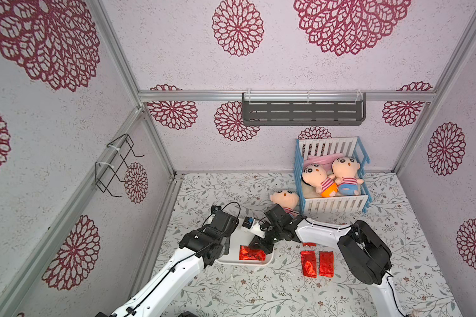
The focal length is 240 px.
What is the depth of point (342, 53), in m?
0.854
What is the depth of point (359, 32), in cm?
80.0
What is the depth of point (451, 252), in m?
0.907
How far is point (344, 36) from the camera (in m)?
0.810
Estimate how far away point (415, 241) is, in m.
0.991
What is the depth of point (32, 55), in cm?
54.9
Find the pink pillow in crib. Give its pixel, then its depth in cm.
(325, 160), 113.6 cm
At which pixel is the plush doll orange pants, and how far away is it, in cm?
(314, 175), 104.1 cm
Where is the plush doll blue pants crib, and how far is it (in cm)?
(346, 168), 102.7 cm
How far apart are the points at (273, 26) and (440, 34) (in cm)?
57.3
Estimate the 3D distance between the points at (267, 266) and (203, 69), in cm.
78.1
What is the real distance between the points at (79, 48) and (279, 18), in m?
0.603
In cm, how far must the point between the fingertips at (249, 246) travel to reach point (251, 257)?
4.4
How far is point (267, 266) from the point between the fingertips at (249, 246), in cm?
10.4
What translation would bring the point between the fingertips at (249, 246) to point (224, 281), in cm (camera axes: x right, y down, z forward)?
-8.8, 12.1, -4.1
